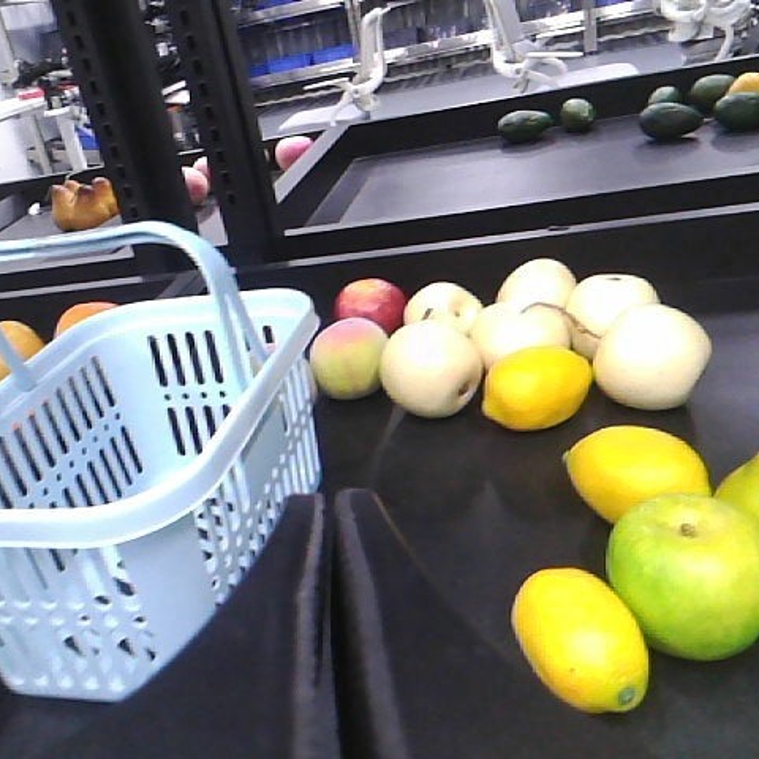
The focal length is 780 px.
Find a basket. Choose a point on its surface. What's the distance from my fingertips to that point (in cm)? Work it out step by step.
Where the fingertips would meet: pixel (325, 550), depth ~ 12.0 cm
Basket: pixel (120, 522), depth ~ 35.5 cm
Forward = object depth - fingertip depth = 35.5 - 12.0 = 23.5 cm
Right of the fingertips ~ -9.2 cm
Down from the fingertips ~ 4.6 cm
Straight-line distance = sqrt(forward**2 + right**2 + down**2) = sqrt(23.5**2 + (-9.2)**2 + 4.6**2) = 25.7 cm
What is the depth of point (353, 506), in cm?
11.2
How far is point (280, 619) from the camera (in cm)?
8.1
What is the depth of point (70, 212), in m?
1.54
